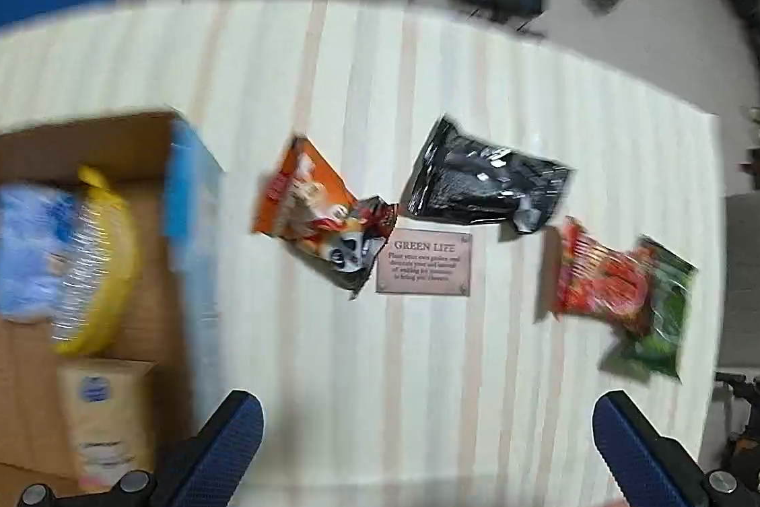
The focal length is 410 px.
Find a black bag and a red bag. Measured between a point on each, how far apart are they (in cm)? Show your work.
Black bag: pixel (482, 183), depth ≈ 29.0 cm
Red bag: pixel (601, 278), depth ≈ 31.7 cm
Gap in the image plane ≈ 12.3 cm
Depth gap = 31.7 - 29.0 = 2.7 cm
Distance = √(gap in the image plane² + depth gap²) = √(12.3² + 2.7²) = 12.6 cm
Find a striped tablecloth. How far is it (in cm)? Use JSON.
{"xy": [423, 389], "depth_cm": 29.2}
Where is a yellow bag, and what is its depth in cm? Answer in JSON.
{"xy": [99, 267], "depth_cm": 18.2}
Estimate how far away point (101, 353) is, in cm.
21.1
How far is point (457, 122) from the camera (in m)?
0.299
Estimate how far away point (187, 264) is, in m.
0.153
